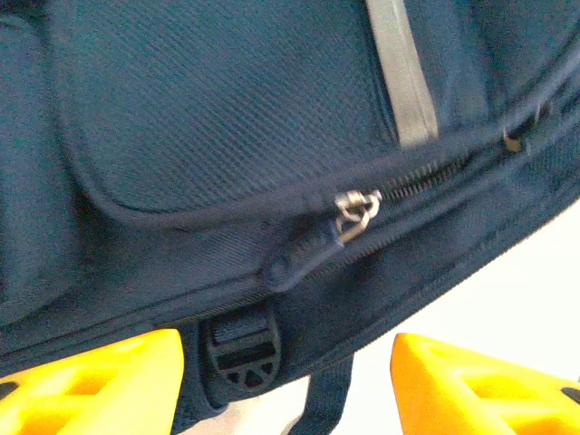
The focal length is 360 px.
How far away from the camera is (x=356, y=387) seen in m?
0.193

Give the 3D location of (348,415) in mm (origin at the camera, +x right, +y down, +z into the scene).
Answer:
(35, 105, 191)

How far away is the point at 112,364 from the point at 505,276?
0.666 feet

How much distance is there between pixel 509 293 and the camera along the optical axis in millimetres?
197

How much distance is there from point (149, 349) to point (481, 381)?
2.78 inches

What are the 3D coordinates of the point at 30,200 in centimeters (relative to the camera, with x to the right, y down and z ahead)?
(-8.4, -0.7, 11.7)

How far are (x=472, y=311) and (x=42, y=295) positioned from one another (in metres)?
0.202

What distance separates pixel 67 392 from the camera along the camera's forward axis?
7.0 cm

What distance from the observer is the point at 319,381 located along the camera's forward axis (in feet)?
0.615

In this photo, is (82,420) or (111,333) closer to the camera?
(82,420)

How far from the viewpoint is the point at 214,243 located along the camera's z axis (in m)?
0.112

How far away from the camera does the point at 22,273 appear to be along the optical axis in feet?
0.374

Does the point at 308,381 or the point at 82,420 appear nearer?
the point at 82,420

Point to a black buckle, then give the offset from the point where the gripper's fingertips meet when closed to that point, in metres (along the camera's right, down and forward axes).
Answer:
(240, 349), offset (-0.018, 0.016, 0.045)

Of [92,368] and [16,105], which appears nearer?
[92,368]

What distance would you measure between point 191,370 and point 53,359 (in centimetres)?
4.9

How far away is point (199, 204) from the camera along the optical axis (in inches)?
4.11

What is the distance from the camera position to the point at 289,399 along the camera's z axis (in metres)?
0.195
